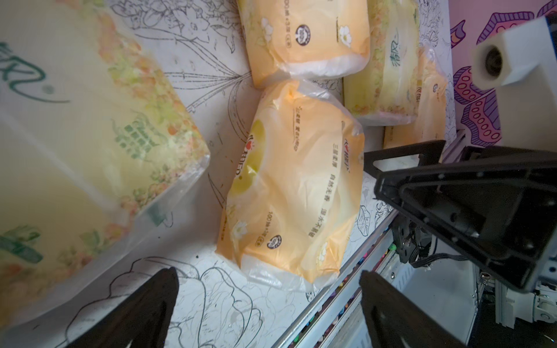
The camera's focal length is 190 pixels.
What's the camera depth reading for the surface at column 316, row 93?
(A) 260 mm
(B) 133 mm
(B) 133 mm
Can you estimate how far the surface at column 220, row 103 is from the surface at column 358, row 270?
(A) 378 mm
(B) 923 mm
(C) 242 mm
(D) 590 mm
(C) 242 mm
Is it the case that the surface at column 220, row 103 lies farther from the camera than the surface at column 394, row 328?
(A) Yes
(B) No
(A) Yes
